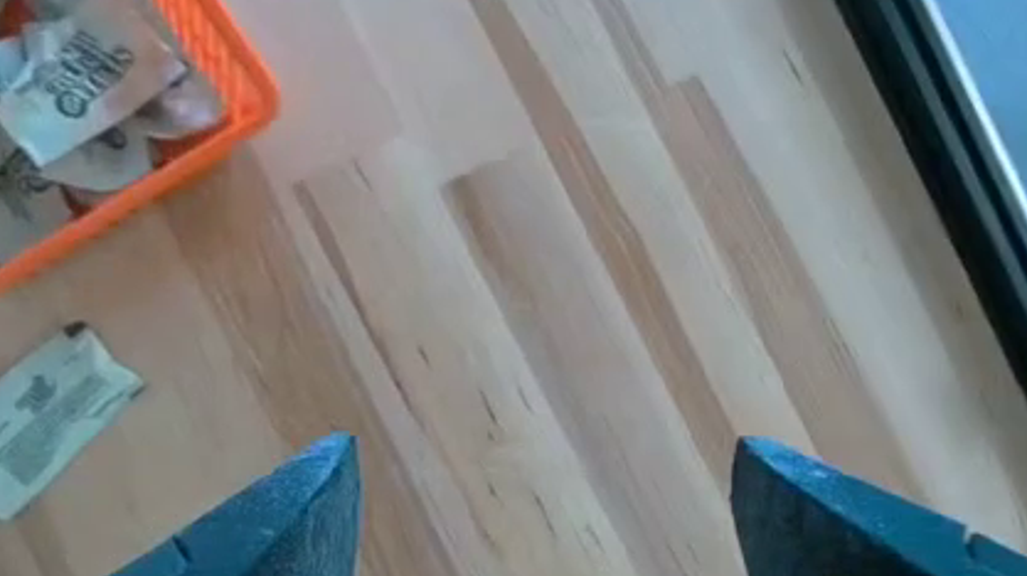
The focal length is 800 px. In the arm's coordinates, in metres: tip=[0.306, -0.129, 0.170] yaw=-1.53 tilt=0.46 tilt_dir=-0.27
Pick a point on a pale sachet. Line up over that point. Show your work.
Pale sachet: pixel (50, 404)
Going straight down, the gripper lands at: (435, 422)
Offset right in the picture ≈ -0.128 m
Offset up in the picture ≈ 0.005 m
Picture right, in the arm's axes = (cos(yaw), sin(yaw)) = (cos(-1.53), sin(-1.53)) = (0.041, -0.999)
Picture up, in the arm's axes = (-sin(yaw), cos(yaw)) = (0.999, 0.041)
Move = offset right * picture right + offset up * picture up = -0.128 * (0.041, -0.999) + 0.005 * (0.999, 0.041) = (0.000, 0.128) m
Goal = tip + move = (0.306, -0.129) + (0.000, 0.128) = (0.306, -0.001) m
Length of the move = sqrt(0.000^2 + 0.128^2) = 0.128 m
Already lined up (within 0.02 m)? 0.128 >= 0.02, so no
